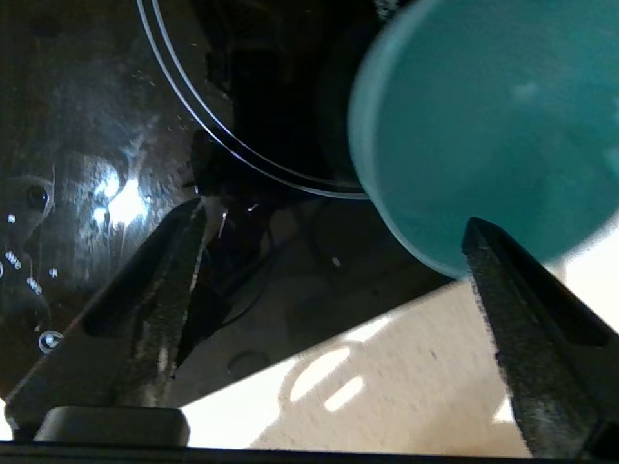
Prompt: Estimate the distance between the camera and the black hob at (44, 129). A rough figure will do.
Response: about 17 centimeters

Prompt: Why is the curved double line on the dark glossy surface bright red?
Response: The curved double line is not red; it is pale whitish-grey.

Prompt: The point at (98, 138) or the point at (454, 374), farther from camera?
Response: the point at (454, 374)

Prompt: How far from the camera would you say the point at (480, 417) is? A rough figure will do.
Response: about 28 centimeters

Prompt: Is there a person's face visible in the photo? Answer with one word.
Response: No

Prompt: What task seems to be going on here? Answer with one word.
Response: Grasping

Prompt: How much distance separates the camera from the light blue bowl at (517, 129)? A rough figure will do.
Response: about 18 centimeters

